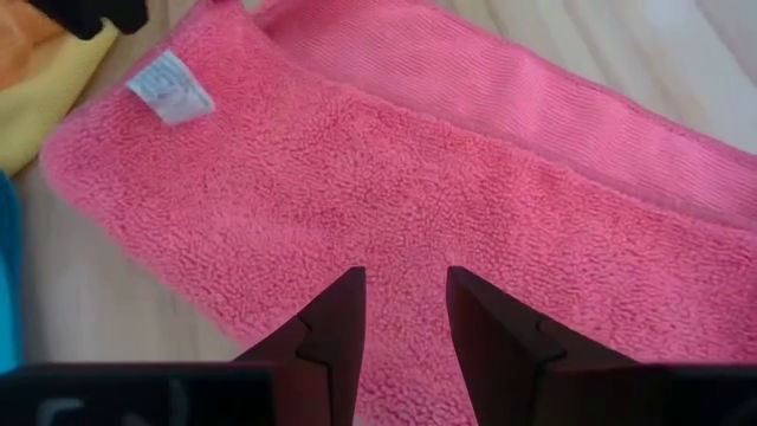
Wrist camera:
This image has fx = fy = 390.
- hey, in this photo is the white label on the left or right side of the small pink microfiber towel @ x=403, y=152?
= left
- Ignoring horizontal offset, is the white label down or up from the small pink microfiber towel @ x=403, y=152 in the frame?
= up
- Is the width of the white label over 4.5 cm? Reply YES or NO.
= NO
